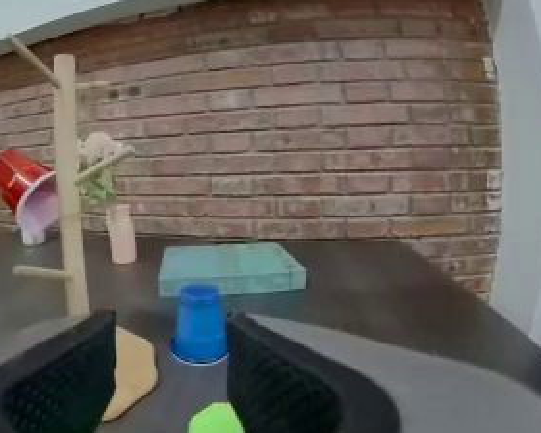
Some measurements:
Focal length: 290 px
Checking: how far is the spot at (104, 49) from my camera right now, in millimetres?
696 millimetres
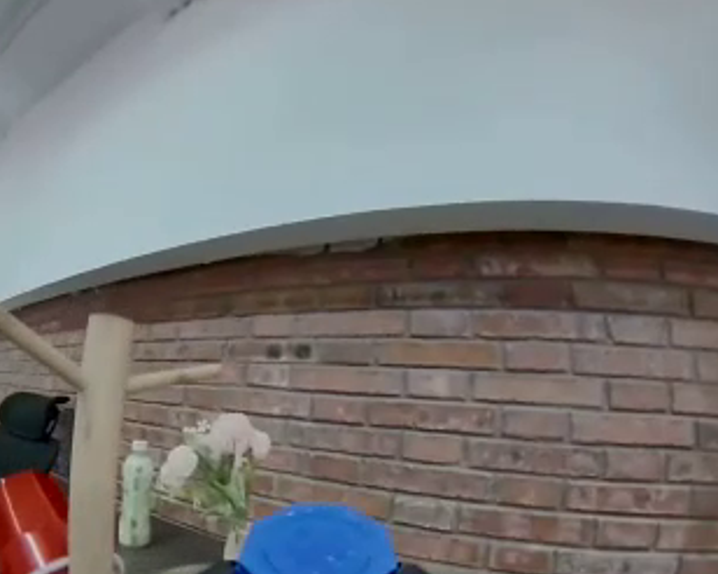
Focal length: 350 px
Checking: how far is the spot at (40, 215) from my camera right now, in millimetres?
1213 millimetres
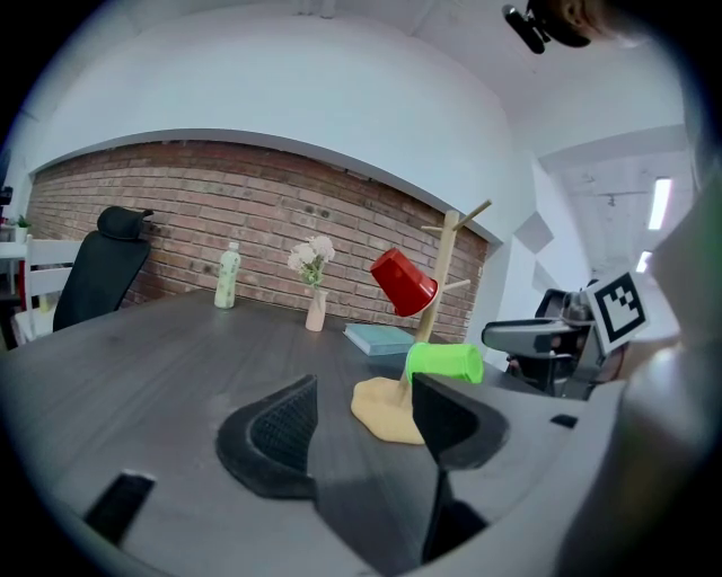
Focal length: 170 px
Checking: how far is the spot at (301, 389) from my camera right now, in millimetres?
88 millimetres
